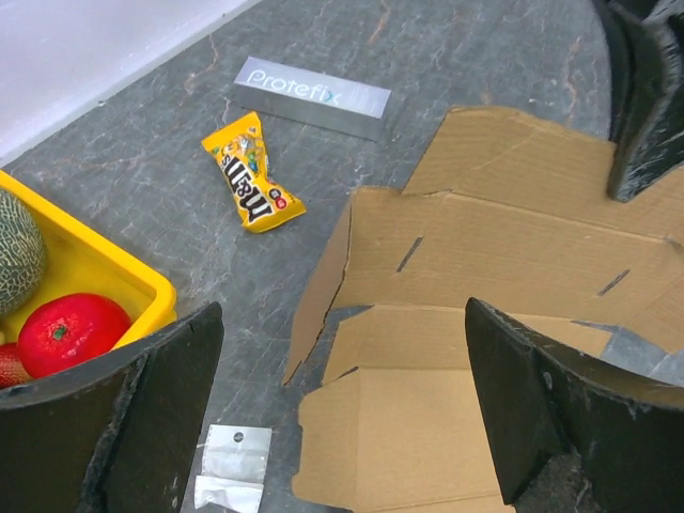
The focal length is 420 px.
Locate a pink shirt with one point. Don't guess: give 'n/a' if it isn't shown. n/a
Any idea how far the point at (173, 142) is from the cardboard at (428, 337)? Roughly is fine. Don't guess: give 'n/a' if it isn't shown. 36 cm
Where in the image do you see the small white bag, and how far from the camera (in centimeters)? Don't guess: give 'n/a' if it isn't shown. (231, 470), 33 cm
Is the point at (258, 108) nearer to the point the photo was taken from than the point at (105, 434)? nope
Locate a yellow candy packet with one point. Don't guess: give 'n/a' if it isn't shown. (254, 187)
